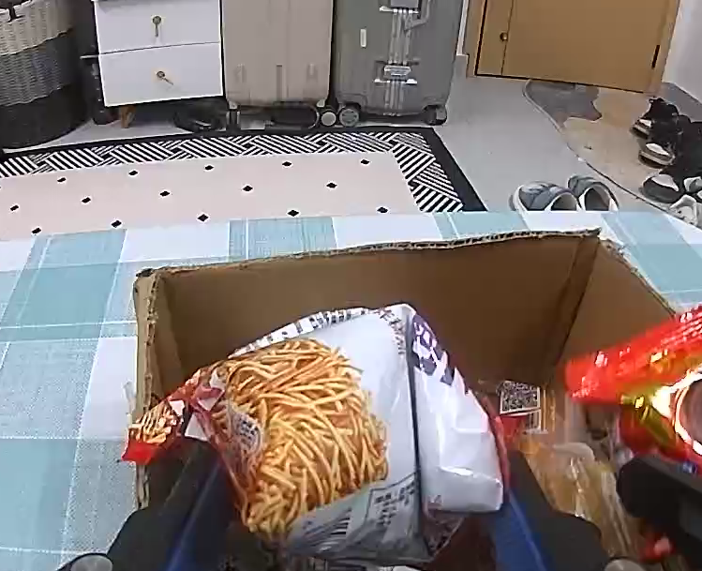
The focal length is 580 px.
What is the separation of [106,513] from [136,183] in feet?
5.261

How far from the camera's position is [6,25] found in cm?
163.0

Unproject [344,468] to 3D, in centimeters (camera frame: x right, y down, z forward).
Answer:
(-0.1, 3.4, 10.6)

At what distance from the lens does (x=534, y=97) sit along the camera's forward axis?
100.10 inches

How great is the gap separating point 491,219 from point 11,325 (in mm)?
457

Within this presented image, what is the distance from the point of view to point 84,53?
195.8 centimetres

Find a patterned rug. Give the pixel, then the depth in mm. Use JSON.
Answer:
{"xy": [152, 192], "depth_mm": 1683}

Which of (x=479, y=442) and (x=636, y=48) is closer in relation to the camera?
(x=479, y=442)

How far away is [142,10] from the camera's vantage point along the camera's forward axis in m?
1.740

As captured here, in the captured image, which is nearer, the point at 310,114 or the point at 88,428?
the point at 88,428

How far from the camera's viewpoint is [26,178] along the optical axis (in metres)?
1.766

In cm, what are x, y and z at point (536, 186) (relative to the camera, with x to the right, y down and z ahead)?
(61.2, -33.3, 182.8)

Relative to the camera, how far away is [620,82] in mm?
2707

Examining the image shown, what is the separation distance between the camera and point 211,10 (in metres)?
1.781

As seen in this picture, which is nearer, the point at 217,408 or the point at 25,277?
the point at 217,408

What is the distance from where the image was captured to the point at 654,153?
83.38 inches

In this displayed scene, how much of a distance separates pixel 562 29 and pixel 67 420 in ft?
9.183

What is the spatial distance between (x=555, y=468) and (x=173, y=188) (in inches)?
64.17
